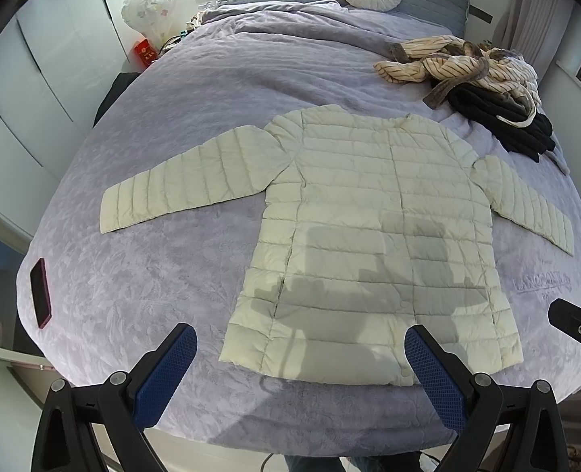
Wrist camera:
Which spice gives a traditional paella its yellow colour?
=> Saffron
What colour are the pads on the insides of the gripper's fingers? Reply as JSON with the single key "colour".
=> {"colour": "blue"}
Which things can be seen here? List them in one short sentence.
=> There is a quilted jacket, a bedspread, a phone-like dark rectangle, a pile of striped and black fabric, and gripper fingers.
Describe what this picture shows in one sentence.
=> A padded garment is laid out flat with its sleeves spread on a bed, with black gripper fingers reaching in from the bottom of the view.
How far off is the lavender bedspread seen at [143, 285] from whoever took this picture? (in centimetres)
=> 34.9
